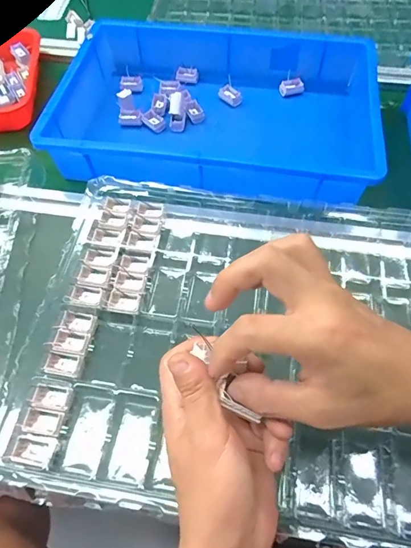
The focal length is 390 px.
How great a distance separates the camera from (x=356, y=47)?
0.599 m

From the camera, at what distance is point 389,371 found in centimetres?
21.0

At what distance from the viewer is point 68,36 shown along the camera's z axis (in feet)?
2.352

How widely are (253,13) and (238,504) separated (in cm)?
83.5

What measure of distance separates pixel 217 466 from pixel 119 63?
67.8 cm

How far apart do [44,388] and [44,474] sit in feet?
0.252

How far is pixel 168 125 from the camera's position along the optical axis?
0.603 m

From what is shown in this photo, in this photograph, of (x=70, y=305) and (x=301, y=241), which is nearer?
(x=301, y=241)

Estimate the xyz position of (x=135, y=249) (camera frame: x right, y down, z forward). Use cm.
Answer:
(-8.4, -2.9, 47.0)

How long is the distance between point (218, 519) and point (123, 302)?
10.39 inches

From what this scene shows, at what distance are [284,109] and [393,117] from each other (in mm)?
201

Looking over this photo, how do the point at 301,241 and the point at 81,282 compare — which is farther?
the point at 81,282

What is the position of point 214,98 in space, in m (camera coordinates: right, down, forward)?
(0.014, -0.286, 0.644)

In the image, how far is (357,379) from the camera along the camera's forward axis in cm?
20.7

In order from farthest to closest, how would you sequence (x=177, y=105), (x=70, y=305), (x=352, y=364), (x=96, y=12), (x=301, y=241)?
(x=96, y=12), (x=177, y=105), (x=70, y=305), (x=301, y=241), (x=352, y=364)

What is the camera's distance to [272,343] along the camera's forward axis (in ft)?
0.688

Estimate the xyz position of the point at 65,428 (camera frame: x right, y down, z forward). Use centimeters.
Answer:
(-13.1, 14.4, 36.8)

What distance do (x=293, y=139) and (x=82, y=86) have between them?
1.085 ft

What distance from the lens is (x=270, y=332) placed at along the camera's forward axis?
210 mm

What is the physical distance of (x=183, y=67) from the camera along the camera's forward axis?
2.158ft

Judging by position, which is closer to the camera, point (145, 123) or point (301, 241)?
point (301, 241)

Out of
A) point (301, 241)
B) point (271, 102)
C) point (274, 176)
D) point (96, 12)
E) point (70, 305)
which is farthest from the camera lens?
point (96, 12)

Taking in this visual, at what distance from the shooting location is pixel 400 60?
642 mm
